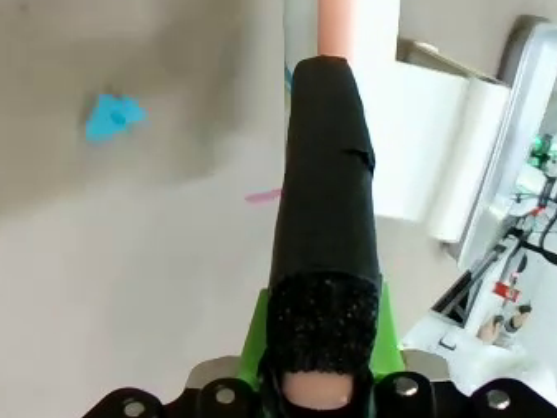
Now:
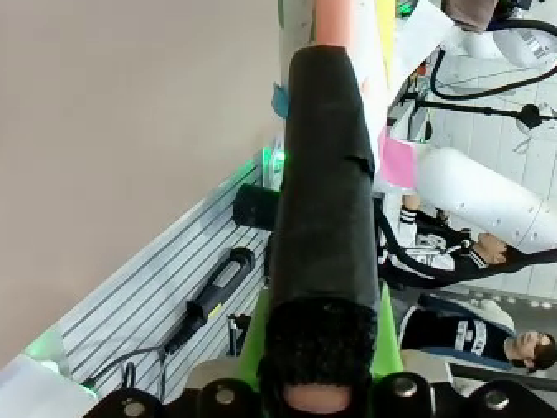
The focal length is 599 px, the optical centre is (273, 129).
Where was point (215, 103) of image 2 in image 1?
hidden
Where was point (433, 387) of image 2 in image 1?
on the gripper
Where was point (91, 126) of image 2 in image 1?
out of view
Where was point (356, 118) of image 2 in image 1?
on the gripper
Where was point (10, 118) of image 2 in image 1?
out of view
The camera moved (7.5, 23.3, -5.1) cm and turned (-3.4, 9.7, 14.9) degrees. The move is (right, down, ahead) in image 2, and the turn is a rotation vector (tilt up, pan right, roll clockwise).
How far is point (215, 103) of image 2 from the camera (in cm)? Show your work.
In image 1: hidden, so can't triangulate
Depth by eye ≈ 64.7 cm
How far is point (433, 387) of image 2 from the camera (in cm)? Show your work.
In image 1: it moves with the camera, so can't triangulate
Depth by eye ≈ 10.4 cm
